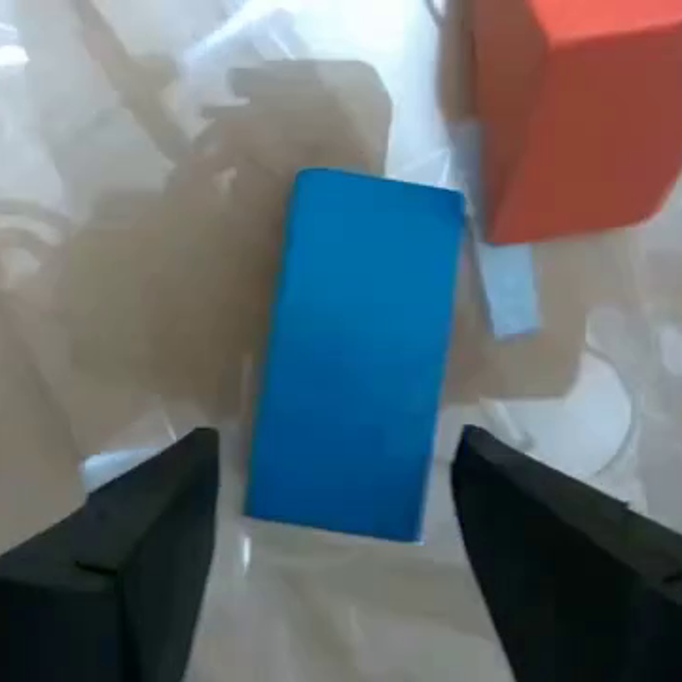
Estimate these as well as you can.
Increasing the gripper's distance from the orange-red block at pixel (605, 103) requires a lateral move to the left.
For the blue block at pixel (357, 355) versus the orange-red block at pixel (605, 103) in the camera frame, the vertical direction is down.
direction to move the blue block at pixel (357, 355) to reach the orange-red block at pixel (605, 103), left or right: right
